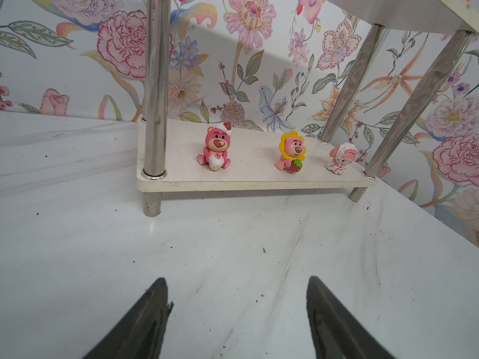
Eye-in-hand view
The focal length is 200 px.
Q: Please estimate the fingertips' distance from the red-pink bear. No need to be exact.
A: About 0.22 m
